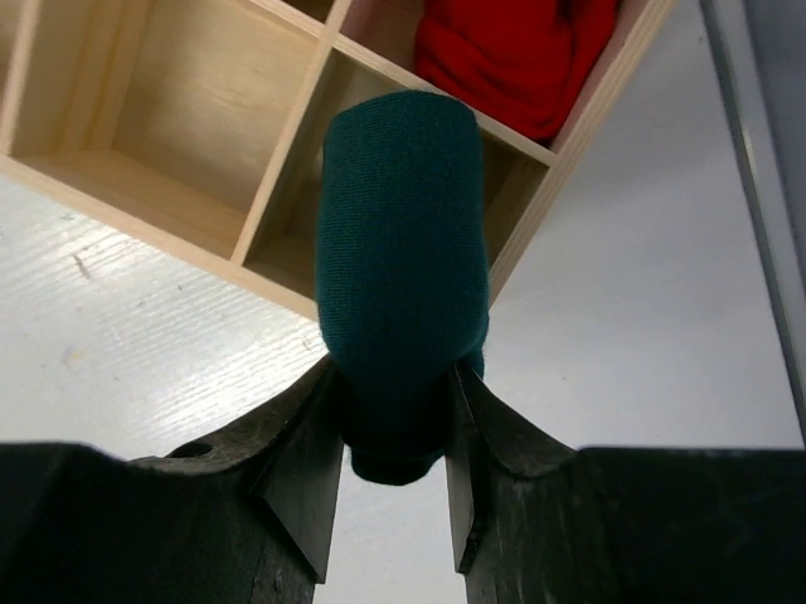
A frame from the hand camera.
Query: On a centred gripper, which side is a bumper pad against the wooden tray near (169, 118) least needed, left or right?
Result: right
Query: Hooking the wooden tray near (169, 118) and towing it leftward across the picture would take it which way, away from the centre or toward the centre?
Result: away from the centre
